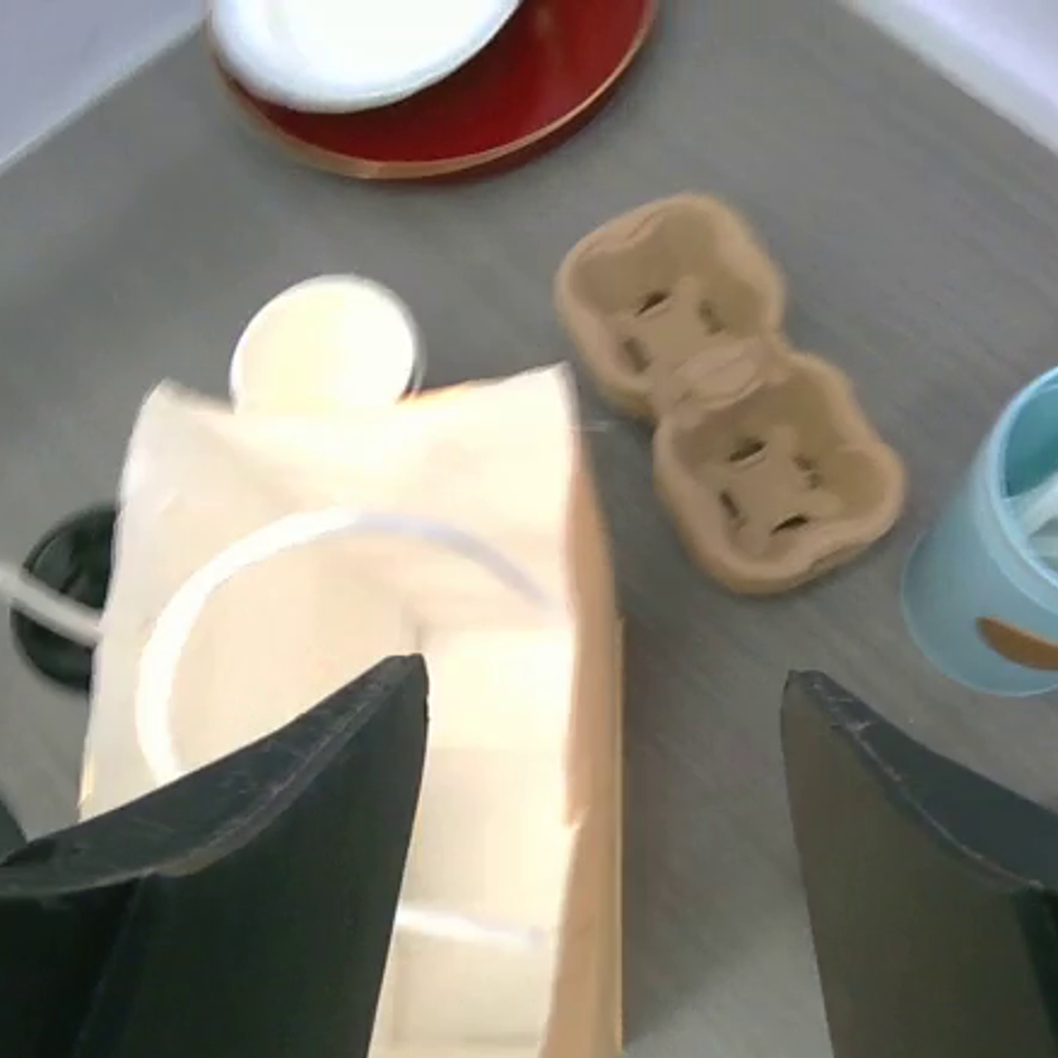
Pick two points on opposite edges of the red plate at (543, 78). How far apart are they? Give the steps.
True size ≈ 23.5 cm
Opposite edges: (269, 134), (633, 59)
Size in pixels = √((633 − 269)² + (134 − 59)²) = 372 px
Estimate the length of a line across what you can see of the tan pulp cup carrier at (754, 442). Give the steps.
True size ≈ 21.5 cm
Opposite edges: (616, 220), (833, 568)
Size in pixels = √((833 − 616)² + (568 − 220)²) = 410 px
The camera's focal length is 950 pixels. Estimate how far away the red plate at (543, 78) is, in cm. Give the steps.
Depth = focal length × true size ÷ size in pixels = 950 × 23.5 ÷ 372 = 60.0 cm
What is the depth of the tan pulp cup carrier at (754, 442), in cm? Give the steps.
Depth = focal length × true size ÷ size in pixels = 950 × 21.5 ÷ 410 = 49.8 cm
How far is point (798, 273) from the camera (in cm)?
56.0
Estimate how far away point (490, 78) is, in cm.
61.3
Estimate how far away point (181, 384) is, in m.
0.57
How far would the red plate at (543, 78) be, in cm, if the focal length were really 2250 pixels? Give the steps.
Depth = focal length × true size ÷ size in pixels = 2250 × 23.5 ÷ 372 = 142.1 cm
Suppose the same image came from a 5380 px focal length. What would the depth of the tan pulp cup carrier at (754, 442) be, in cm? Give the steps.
Depth = focal length × true size ÷ size in pixels = 5380 × 21.5 ÷ 410 = 282.1 cm
